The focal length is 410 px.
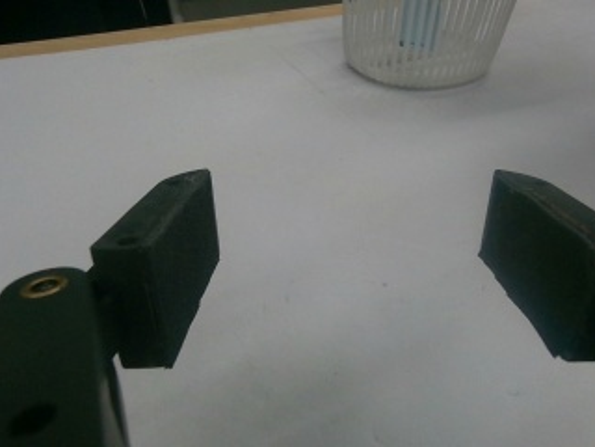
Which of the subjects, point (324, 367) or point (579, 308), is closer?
point (579, 308)

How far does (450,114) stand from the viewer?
0.279m

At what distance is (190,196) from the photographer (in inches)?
3.81

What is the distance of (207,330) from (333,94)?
0.678ft

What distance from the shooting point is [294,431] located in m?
0.132

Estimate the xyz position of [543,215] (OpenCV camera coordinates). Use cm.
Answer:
(5.3, -0.2, 8.3)

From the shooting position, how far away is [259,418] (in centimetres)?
13.6

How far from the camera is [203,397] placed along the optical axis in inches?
5.56

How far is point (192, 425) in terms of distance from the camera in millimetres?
135

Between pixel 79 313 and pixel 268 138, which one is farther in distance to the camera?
pixel 268 138

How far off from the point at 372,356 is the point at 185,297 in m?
0.085

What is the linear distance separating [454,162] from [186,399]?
19.0cm

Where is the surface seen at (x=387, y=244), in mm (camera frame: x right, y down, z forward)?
(43, 10, 190)

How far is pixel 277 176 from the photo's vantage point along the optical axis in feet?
0.754

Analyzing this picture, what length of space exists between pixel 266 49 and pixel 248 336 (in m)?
0.286

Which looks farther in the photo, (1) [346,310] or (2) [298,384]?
(1) [346,310]

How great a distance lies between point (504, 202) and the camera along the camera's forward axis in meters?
0.096

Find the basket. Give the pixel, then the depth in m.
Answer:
(424, 47), 0.277 m
